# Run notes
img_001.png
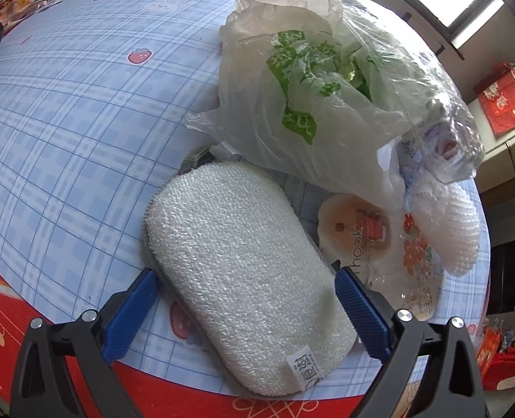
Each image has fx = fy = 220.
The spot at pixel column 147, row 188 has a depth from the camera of 11 centimetres.
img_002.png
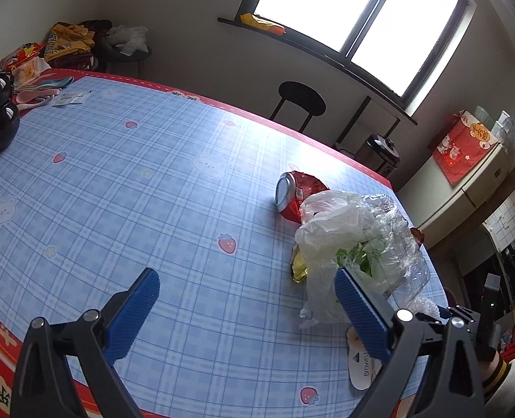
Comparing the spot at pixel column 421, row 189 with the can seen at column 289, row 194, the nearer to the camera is the can seen at column 289, row 194.
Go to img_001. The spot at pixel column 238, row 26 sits 10 centimetres from the camera.
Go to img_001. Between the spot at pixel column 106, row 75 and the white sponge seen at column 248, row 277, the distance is 18 centimetres.
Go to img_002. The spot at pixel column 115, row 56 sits 65 centimetres from the camera.
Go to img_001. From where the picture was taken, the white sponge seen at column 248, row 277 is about 10 centimetres away.
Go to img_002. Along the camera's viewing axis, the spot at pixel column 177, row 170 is 33 centimetres out.
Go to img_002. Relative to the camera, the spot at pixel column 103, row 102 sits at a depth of 37 centimetres.
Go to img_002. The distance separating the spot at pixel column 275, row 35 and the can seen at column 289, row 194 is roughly 108 centimetres.
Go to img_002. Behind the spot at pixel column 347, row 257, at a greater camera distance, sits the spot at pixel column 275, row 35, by 65 centimetres.
